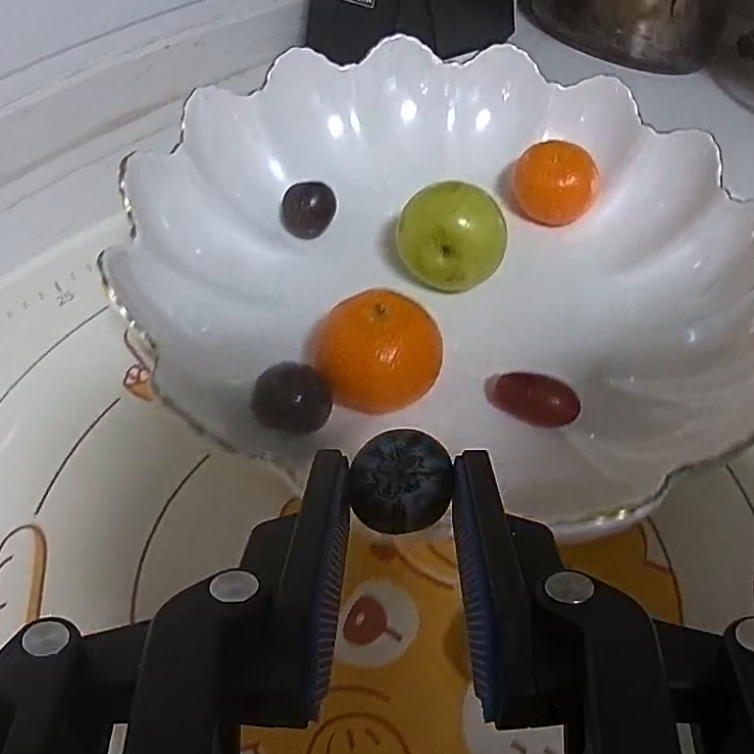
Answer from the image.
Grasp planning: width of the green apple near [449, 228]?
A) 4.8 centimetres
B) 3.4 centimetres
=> A
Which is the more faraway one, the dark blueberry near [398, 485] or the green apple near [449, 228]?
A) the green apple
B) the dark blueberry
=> A
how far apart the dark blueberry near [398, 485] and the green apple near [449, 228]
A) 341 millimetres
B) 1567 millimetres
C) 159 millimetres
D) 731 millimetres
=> C
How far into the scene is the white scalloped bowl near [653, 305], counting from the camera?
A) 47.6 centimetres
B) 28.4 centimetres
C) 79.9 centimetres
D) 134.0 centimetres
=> B
